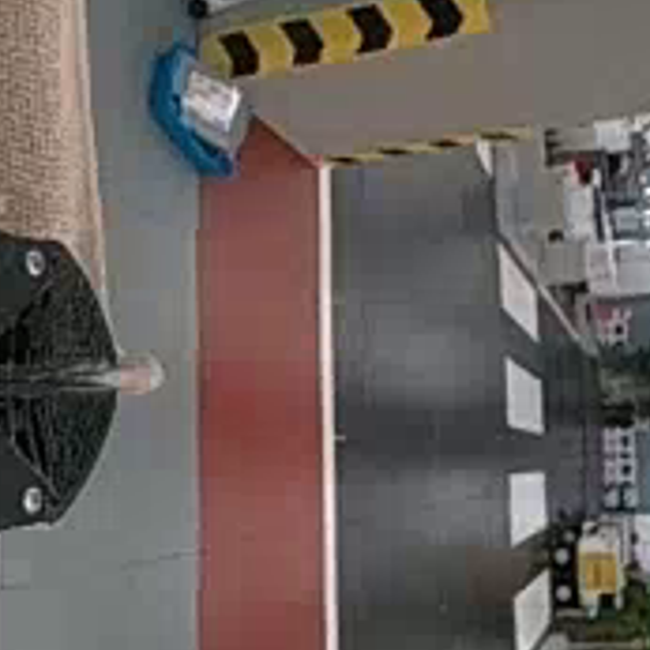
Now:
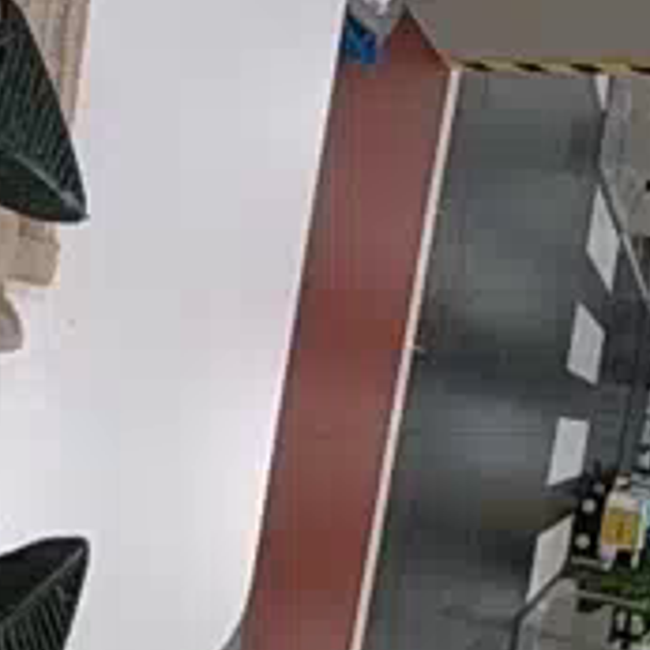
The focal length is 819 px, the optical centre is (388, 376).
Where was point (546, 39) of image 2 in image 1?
[397, 124]
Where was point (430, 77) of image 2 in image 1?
[296, 178]
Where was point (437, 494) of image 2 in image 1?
[393, 577]
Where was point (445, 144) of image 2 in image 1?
[328, 236]
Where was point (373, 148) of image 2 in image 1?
[251, 254]
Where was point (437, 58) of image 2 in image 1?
[302, 159]
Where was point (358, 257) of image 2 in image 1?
[256, 361]
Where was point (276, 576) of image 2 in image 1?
out of view
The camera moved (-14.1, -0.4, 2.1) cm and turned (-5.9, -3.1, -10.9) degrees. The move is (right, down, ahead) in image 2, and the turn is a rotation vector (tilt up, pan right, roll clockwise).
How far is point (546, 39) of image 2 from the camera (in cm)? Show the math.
Same point in image 1: (397, 124)
Lens distortion: small
Corrected for the turn = (397, 124) rotated by (5.9, 3.1, 10.9) degrees = (500, 39)
Parallax in x = 500 − 546 = -46 px
Pixels from centre = 500 − 388 = 112 px
Depth = (focal length × move right − pixels from centre × move ahead) / parallax = (819 × (-14.1) − 112 × 2.1) / (-46) = (-11547.9 − 235.2) / (-46) = -11783.1 / (-46) = 256.2 cm
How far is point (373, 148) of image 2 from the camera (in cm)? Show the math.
Same point in image 1: (251, 254)
Lens distortion: small
Corrected for the turn = (251, 254) rotated by (5.9, 3.1, 10.9) degrees = (327, 148)
Parallax in x = 327 − 373 = -46 px
Pixels from centre = 327 − 388 = -61 px
Depth = (focal length × move right − pixels from centre × move ahead) / parallax = (819 × (-14.1) − (-61) × 2.1) / (-46) = (-11547.9 − (-128.1)) / (-46) = -11419.8 / (-46) = 248.3 cm
